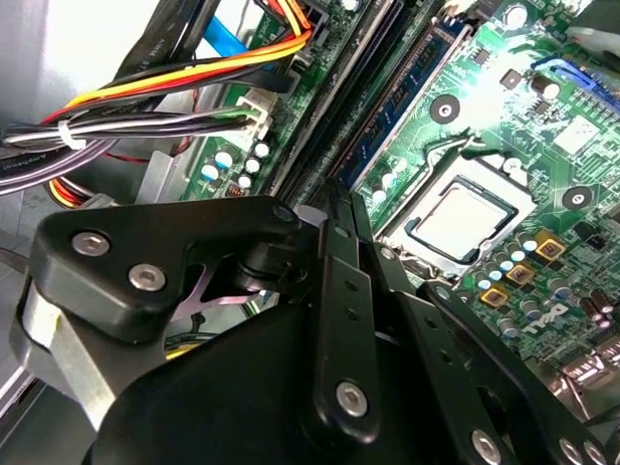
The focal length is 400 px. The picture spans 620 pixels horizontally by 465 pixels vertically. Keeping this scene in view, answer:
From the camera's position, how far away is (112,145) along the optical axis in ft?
0.455

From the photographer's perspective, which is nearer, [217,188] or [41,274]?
[41,274]

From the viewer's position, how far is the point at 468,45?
0.483 ft

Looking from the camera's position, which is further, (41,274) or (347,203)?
(347,203)

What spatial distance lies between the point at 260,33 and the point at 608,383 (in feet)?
0.851

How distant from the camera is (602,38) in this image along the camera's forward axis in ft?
0.342

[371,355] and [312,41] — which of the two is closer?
[371,355]

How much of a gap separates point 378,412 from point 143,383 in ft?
0.126

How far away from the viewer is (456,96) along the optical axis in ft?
0.518

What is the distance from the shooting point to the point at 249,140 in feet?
0.506

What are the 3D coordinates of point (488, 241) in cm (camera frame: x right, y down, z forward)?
(8.5, 0.4, 18.8)

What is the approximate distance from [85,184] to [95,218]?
15.8 centimetres

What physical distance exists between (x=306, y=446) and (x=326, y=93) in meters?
0.122

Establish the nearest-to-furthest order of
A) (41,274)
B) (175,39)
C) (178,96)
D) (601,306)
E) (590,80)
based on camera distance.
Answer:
(41,274), (175,39), (590,80), (178,96), (601,306)

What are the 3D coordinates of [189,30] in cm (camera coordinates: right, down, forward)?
(-3.4, -5.7, 11.0)

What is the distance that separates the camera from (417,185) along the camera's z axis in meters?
0.179

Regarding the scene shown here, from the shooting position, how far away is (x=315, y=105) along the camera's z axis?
0.160m

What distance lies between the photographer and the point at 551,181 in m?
0.174

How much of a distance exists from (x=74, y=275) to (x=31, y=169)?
0.083m

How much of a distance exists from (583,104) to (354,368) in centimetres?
14.9

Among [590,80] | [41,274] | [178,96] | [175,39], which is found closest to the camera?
[41,274]

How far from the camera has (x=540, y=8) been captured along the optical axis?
0.453 feet

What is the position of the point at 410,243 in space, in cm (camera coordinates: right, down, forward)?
(4.9, 0.5, 19.4)
